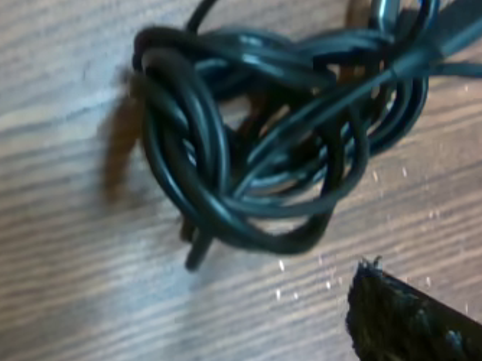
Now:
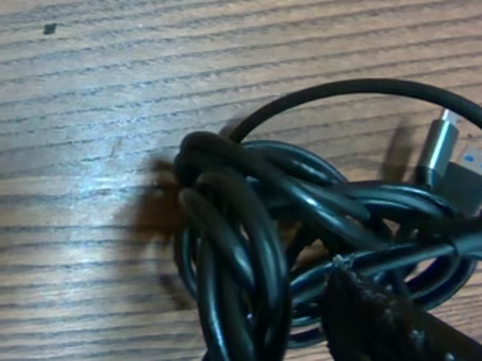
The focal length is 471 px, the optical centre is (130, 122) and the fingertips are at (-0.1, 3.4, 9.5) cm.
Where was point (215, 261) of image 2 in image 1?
[157, 123]
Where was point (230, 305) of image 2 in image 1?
[172, 153]
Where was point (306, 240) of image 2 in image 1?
[273, 107]
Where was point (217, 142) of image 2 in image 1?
[164, 31]
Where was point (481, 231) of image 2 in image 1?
[411, 49]
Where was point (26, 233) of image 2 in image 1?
[24, 158]
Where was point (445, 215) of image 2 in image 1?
[380, 46]
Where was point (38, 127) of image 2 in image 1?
[14, 69]
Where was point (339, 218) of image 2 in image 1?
[280, 70]
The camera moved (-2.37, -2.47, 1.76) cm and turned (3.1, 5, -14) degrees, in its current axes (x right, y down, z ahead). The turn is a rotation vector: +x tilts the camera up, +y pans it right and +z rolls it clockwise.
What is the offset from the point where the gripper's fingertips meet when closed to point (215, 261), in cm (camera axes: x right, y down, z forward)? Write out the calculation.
Same point in image 1: (157, 123)
Lens distortion: small
Without the rotation = (157, 123) rotated by (-3.1, -5, 14) degrees = (112, 150)
Disparity in y = 150 − 261 = -111 px
Pixels from centre = 150 − 122 = 28 px
Depth = (focal length × move down − pixels from centre × move ahead) / disparity = (471 × (-2.47) − 28 × 1.76) / (-111) = (-1163.37 − 49.28) / (-111) = -1212.65 / (-111) = 10.9 cm
Right of the camera = (x − centre x) × depth / focal length = (215 − 130) × 10.9 / 471 = 2.0 cm
Down from the camera = (y − centre y) × depth / focal length = (261 − 122) × 10.9 / 471 = 3.2 cm
From the fingertips = (right, down, depth) − fingertips = (2.0, 3.2, 10.9) − (-0.1, 3.4, 9.5) = (2.1, -0.2, 1.4) cm
Between the fingers? maybe
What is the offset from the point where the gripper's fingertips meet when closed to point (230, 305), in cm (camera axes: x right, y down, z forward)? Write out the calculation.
Same point in image 1: (172, 153)
Lens distortion: small
Without the rotation = (172, 153) rotated by (-3.1, -5, 14) degrees = (119, 183)
Disparity in y = 183 − 305 = -122 px
Pixels from centre = 183 − 122 = 61 px
Depth = (focal length × move down − pixels from centre × move ahead) / disparity = (471 × (-2.47) − 61 × 1.76) / (-122) = (-1163.37 − 107.36) / (-122) = -1270.73 / (-122) = 10.4 cm
Right of the camera = (x − centre x) × depth / focal length = (230 − 130) × 10.4 / 471 = 2.2 cm
Down from the camera = (y − centre y) × depth / focal length = (305 − 122) × 10.4 / 471 = 4.0 cm
From the fingertips = (right, down, depth) − fingertips = (2.2, 4.0, 10.4) − (-0.1, 3.4, 9.5) = (2.3, 0.6, 0.9) cm
Between the fingers? maybe
